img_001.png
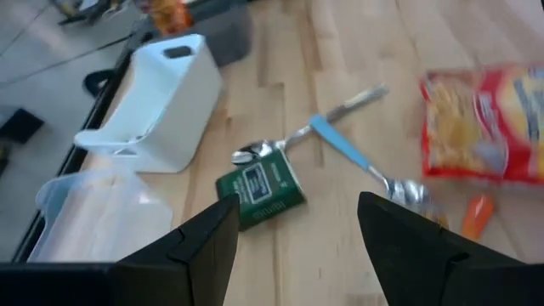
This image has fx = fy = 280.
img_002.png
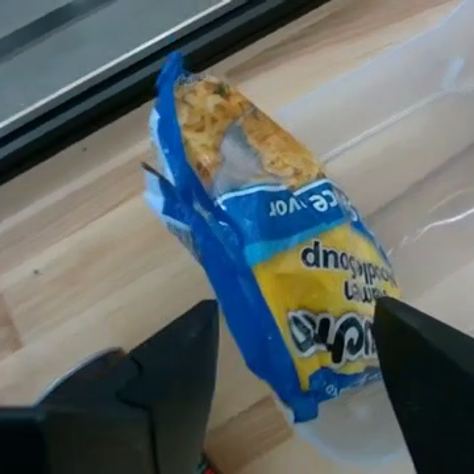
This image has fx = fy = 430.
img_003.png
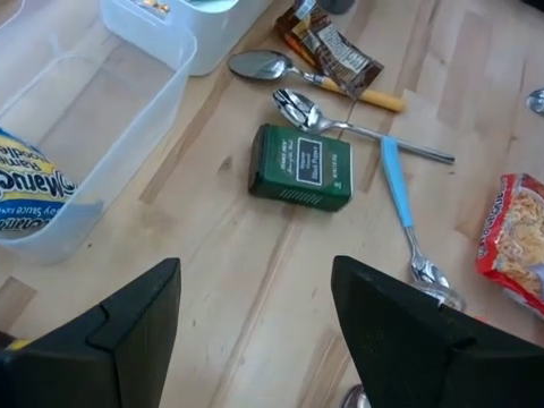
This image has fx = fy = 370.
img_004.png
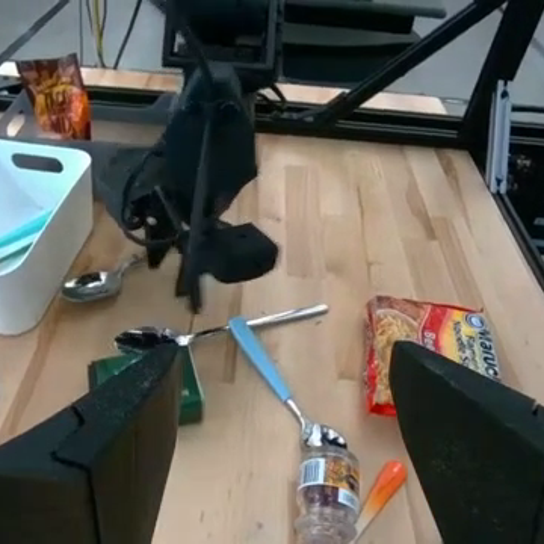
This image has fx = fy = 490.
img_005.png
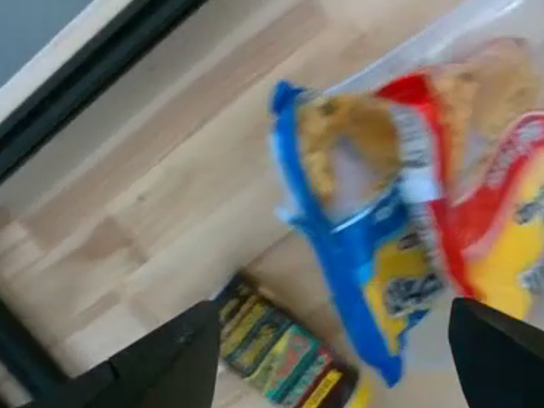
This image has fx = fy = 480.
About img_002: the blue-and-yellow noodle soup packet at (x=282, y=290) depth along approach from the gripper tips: 16 mm
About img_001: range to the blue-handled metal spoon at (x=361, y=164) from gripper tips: 187 mm
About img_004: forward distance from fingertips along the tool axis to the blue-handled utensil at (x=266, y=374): 265 mm
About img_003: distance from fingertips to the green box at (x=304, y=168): 206 mm
